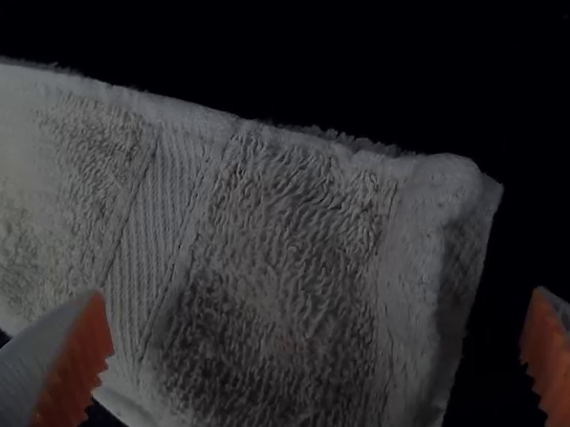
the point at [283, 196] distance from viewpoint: 12 centimetres
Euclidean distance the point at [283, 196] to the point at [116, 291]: 5 centimetres
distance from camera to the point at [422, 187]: 9 centimetres
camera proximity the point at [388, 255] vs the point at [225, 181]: The point at [388, 255]
